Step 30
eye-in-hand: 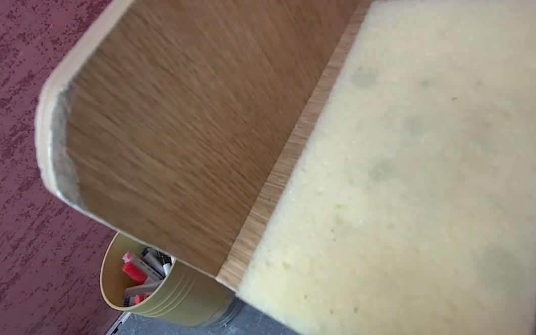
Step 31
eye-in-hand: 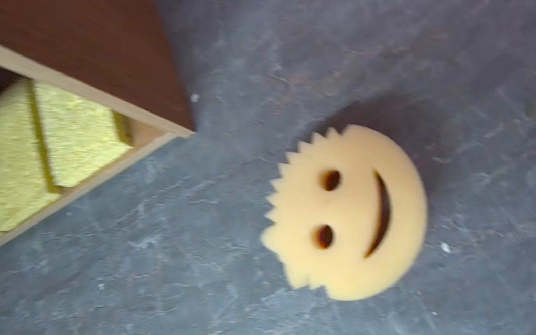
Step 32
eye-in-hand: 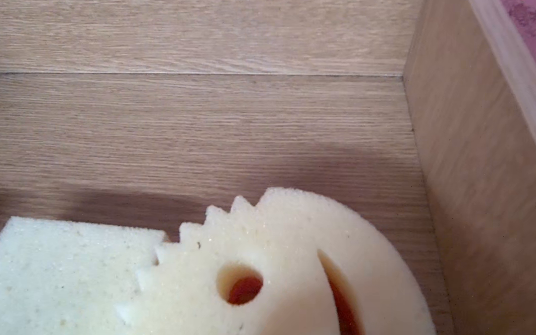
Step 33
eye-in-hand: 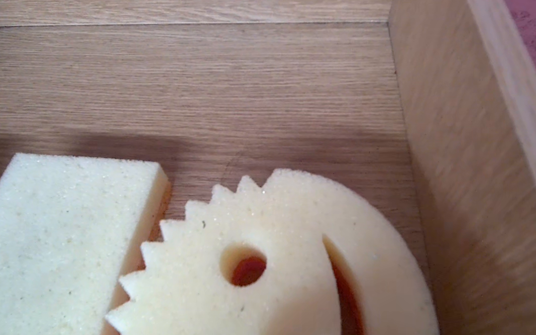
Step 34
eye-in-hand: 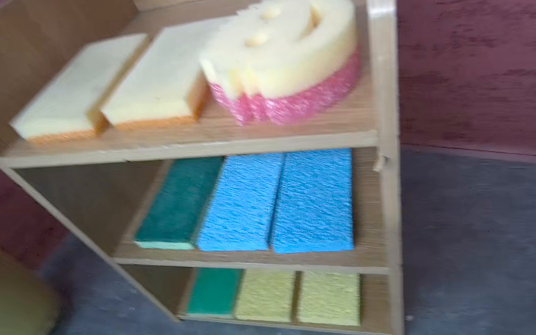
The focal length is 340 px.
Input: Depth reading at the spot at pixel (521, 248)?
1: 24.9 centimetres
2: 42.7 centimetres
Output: 2: 42.7 centimetres
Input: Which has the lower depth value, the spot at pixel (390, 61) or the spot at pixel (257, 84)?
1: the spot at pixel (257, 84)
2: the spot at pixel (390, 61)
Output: 2: the spot at pixel (390, 61)
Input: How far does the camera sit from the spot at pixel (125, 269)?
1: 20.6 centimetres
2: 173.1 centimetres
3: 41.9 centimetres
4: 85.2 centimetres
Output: 3: 41.9 centimetres
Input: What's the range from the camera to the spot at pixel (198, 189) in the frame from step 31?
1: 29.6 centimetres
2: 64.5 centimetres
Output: 1: 29.6 centimetres
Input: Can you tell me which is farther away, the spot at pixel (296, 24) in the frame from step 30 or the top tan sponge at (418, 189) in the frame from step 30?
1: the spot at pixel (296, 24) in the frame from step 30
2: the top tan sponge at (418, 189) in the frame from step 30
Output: 1: the spot at pixel (296, 24) in the frame from step 30
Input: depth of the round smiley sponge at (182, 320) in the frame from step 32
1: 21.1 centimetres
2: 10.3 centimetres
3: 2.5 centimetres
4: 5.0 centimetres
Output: 2: 10.3 centimetres
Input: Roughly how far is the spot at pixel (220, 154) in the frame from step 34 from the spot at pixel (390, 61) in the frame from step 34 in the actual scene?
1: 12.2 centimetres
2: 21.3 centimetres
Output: 1: 12.2 centimetres
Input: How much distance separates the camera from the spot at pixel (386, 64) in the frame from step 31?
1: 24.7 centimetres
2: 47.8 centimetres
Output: 1: 24.7 centimetres
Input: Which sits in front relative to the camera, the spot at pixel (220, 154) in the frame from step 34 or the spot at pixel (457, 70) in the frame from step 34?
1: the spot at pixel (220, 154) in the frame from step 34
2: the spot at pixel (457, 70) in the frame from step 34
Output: 1: the spot at pixel (220, 154) in the frame from step 34
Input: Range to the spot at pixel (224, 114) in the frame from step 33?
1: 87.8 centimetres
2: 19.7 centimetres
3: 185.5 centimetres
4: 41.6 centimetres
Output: 2: 19.7 centimetres
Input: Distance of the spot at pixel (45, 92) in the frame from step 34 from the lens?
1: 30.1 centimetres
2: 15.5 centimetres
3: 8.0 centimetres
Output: 1: 30.1 centimetres
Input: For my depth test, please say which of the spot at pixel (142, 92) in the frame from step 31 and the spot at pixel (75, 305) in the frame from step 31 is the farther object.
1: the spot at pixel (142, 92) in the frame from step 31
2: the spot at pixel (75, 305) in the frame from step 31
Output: 2: the spot at pixel (75, 305) in the frame from step 31
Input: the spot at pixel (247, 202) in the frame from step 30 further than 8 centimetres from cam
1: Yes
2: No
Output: 1: Yes
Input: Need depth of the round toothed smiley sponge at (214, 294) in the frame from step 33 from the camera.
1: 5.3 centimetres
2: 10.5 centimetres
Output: 2: 10.5 centimetres
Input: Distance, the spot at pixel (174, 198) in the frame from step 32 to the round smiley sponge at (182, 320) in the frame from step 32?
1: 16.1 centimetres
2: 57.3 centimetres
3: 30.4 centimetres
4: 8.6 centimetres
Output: 4: 8.6 centimetres
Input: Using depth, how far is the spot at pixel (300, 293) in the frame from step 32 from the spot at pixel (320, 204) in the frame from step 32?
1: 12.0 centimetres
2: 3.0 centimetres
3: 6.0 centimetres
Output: 2: 3.0 centimetres
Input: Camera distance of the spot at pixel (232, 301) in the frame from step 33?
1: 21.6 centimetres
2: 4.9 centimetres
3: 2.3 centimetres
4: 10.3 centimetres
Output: 4: 10.3 centimetres
